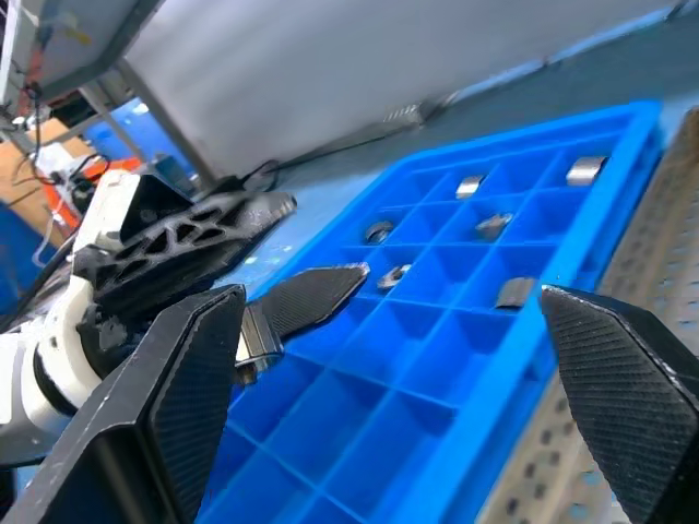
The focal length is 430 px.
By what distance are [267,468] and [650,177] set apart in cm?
26.4

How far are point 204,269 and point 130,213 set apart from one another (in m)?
0.07

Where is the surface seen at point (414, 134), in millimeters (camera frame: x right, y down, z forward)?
(112, -194, 657)

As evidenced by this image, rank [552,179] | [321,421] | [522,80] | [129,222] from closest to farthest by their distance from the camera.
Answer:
[129,222], [321,421], [552,179], [522,80]

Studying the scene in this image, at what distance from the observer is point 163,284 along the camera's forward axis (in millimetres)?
148

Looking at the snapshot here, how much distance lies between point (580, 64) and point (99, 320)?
0.60 m

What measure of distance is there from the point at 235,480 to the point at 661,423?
200 millimetres

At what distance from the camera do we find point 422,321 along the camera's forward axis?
0.830 feet

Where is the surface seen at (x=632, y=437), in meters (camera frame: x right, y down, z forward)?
(0.049, 0.030, 0.071)

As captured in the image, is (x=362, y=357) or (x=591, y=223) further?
(x=362, y=357)

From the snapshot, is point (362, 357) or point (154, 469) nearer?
point (154, 469)

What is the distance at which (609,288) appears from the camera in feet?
0.65

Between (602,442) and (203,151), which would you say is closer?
(602,442)

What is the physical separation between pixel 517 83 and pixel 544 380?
557 millimetres

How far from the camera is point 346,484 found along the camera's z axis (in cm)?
18.5

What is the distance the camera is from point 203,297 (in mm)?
89

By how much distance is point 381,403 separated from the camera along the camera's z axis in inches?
8.01

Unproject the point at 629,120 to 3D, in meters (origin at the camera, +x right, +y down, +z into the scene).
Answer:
(0.183, -0.090, 0.269)

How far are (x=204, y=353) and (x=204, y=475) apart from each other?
0.02 meters

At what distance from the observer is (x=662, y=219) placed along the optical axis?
233mm

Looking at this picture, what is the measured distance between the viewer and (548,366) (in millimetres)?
168

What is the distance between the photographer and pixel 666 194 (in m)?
0.24

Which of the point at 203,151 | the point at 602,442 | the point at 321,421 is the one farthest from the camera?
the point at 203,151
